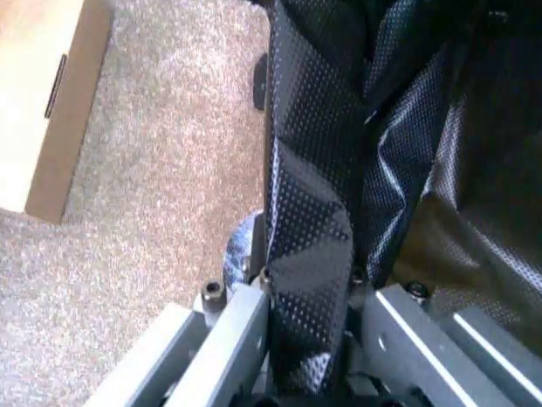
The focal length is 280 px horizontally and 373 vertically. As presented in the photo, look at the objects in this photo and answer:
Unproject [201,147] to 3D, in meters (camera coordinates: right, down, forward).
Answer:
(-0.082, -0.050, 0.334)

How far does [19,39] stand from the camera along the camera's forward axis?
0.25m

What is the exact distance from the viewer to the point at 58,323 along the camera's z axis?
0.28 meters

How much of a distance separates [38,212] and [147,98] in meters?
0.14

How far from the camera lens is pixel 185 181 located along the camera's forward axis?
0.32 m

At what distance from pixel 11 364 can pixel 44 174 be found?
139 mm

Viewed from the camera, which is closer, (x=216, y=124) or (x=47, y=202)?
(x=47, y=202)

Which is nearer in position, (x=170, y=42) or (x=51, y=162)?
(x=51, y=162)

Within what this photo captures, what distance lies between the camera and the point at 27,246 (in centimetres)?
27.9

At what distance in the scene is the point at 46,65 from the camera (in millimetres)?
256

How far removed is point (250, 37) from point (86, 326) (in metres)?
0.31

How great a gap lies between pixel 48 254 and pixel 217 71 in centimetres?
23.8

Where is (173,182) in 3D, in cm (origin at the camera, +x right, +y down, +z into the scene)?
(-11.1, -1.8, 32.1)

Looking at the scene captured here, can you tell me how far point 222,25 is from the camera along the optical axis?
1.183ft

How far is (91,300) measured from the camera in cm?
28.5

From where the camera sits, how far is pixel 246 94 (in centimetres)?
35.5
